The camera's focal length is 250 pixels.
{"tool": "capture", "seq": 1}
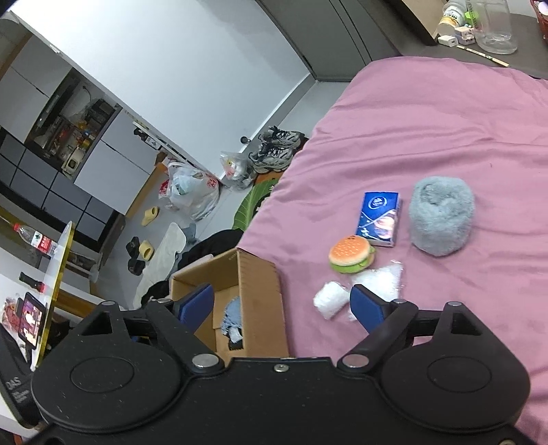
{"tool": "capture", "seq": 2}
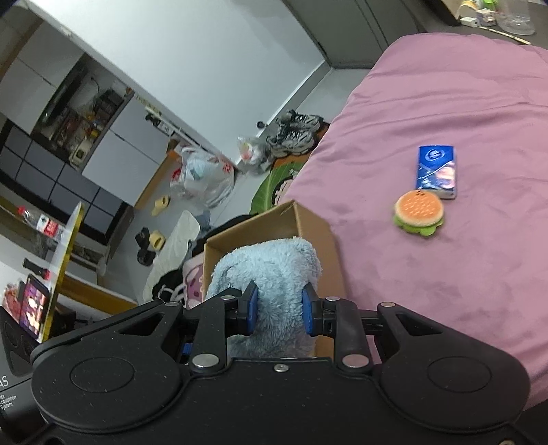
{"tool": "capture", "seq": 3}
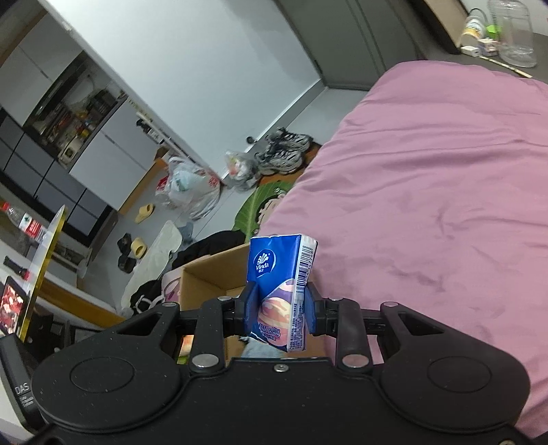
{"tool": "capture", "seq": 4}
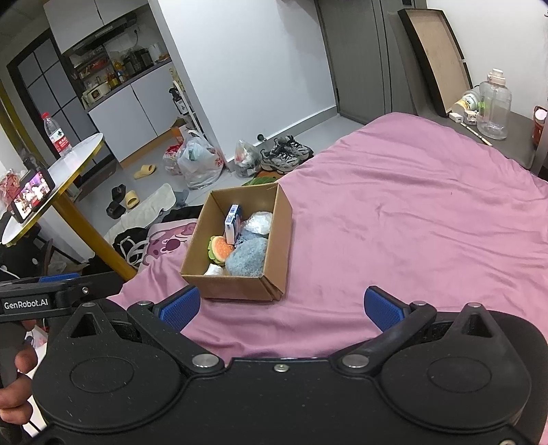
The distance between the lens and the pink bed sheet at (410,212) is 17.5 inches.
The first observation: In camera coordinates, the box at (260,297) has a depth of 12.2 inches.
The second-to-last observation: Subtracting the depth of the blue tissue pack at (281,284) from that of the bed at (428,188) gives 6.4 inches.
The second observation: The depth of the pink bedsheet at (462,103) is 10.9 inches.
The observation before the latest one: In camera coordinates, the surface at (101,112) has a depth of 69.4 inches.
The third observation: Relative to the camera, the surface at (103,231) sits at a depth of 90.5 inches.
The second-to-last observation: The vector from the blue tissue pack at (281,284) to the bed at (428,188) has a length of 10.4 inches.
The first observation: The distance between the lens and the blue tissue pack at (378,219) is 12.0 inches.
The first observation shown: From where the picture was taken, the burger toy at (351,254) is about 11.6 inches away.
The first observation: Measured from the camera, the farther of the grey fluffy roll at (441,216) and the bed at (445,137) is the bed.
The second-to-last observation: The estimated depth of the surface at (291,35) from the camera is 45.8 inches.
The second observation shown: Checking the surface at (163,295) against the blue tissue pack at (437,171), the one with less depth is the blue tissue pack at (437,171).
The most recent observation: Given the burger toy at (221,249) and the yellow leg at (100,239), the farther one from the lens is the yellow leg.
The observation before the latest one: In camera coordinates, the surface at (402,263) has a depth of 10.6 inches.
